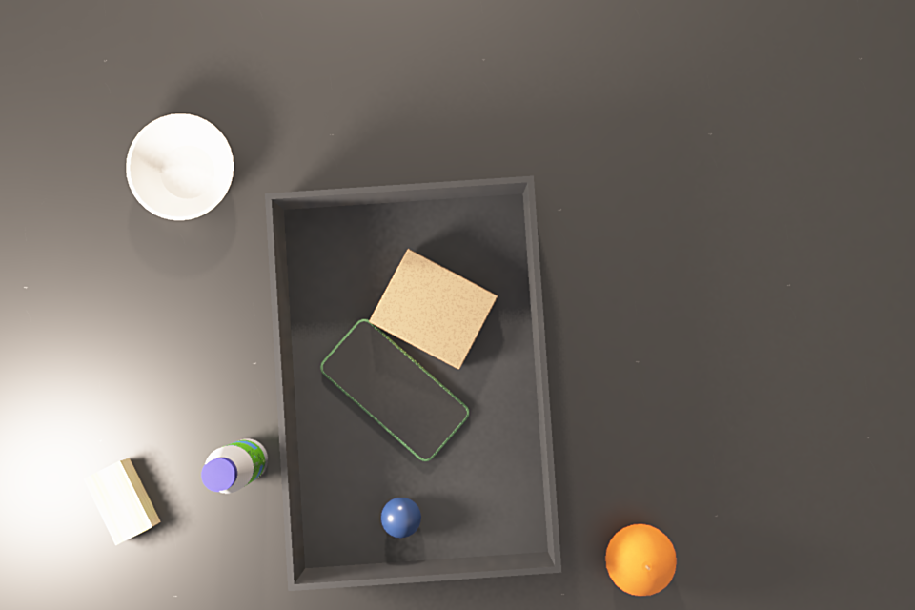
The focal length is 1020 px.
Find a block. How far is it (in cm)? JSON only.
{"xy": [122, 500], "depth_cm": 101.4}
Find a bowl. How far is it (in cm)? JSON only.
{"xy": [179, 167], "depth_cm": 105.6}
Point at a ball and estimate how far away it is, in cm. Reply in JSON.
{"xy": [400, 518], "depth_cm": 100.2}
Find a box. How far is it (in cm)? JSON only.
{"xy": [433, 309], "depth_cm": 102.0}
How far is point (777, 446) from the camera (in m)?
1.049
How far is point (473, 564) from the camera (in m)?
1.001
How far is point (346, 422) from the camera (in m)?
1.045
